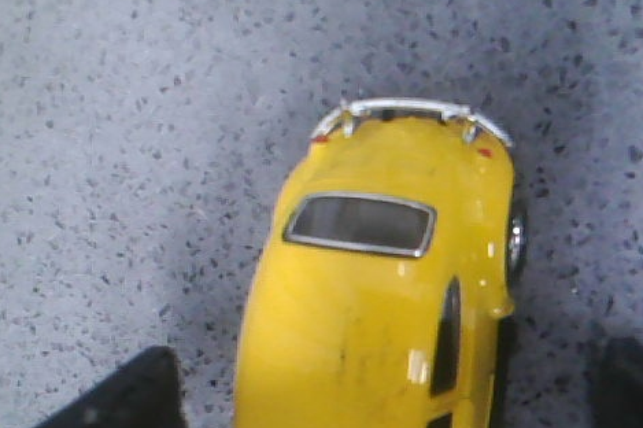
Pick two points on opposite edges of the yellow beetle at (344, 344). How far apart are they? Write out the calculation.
Physical span ≈ 4.5 cm
Edges: (242, 333), (495, 361)
Span in pixels = √((495 − 242)² + (361 − 333)²) = 255 px
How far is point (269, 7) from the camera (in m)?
0.153
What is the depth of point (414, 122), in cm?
12.5
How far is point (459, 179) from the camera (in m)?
0.116
